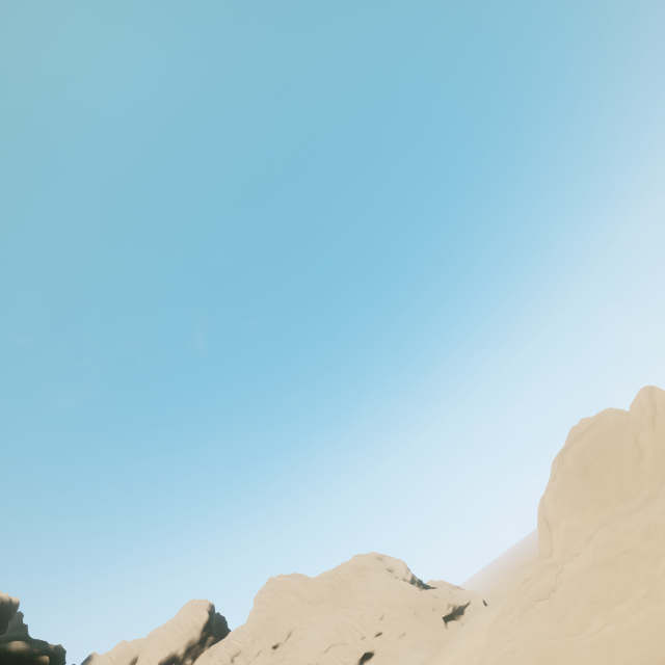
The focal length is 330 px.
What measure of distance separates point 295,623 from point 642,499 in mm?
71820

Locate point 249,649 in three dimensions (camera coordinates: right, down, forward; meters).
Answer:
(-15.48, 59.49, 62.31)

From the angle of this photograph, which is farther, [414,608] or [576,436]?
[414,608]

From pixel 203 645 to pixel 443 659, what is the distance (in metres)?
56.2

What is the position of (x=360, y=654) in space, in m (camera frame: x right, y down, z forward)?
(4.28, 49.93, 51.62)

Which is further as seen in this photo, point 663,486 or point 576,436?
point 576,436

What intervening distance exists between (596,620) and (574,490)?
5866mm

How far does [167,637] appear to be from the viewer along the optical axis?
71375 millimetres

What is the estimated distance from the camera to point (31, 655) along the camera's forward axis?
2275 cm

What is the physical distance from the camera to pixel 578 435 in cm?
1784

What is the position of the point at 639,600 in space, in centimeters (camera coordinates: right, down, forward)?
(1104, 962, 1195)

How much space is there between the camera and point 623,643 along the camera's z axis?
11.5 metres

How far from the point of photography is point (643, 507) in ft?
45.1

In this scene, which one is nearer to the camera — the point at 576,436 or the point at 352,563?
the point at 576,436

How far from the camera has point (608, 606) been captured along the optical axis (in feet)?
41.8

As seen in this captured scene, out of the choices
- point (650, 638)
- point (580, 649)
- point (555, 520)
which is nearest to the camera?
point (650, 638)

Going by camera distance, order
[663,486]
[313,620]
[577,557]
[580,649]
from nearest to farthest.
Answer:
[580,649], [663,486], [577,557], [313,620]

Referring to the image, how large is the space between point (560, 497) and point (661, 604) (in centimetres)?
618

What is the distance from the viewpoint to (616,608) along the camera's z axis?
1238cm

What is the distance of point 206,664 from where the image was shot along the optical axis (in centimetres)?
6712

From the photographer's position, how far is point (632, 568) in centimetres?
1277

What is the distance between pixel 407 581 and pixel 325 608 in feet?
54.6

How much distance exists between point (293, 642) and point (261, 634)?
799cm
